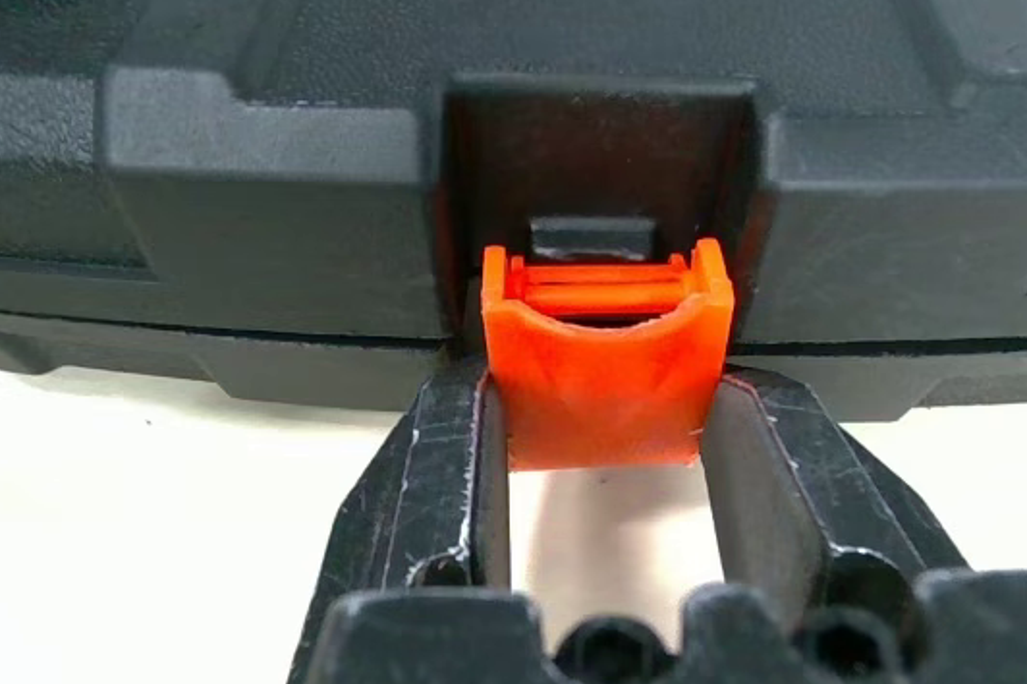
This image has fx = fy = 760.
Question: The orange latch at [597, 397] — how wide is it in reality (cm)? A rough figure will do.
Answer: 3 centimeters

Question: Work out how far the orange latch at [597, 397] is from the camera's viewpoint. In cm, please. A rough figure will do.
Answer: 9 centimeters

